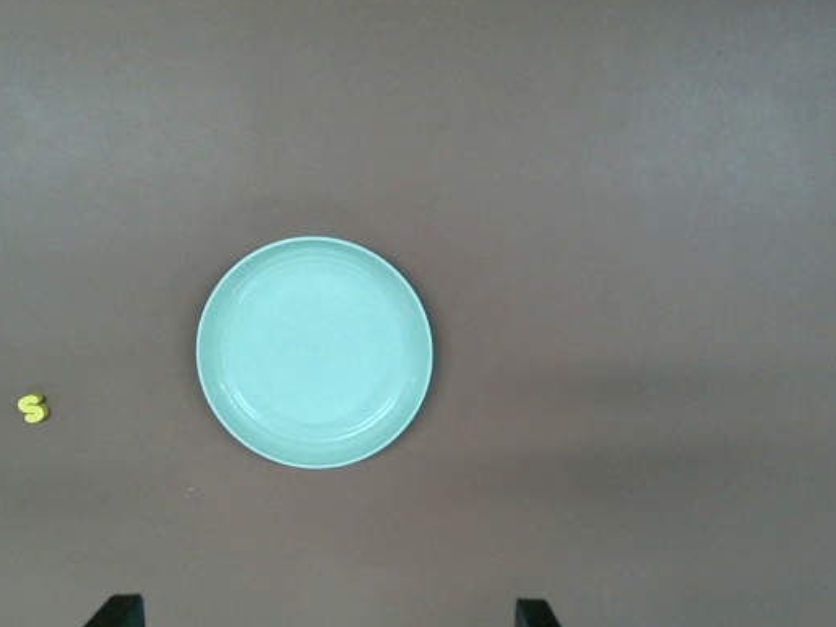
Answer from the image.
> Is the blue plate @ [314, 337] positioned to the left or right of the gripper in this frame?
Horizontally, the blue plate @ [314, 337] is offset from the gripper to the left.
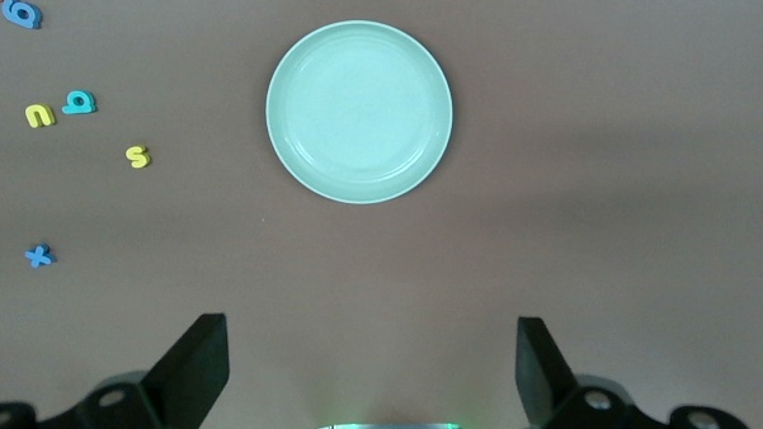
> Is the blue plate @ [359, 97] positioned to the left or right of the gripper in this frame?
Horizontally, the blue plate @ [359, 97] is offset from the gripper to the left.
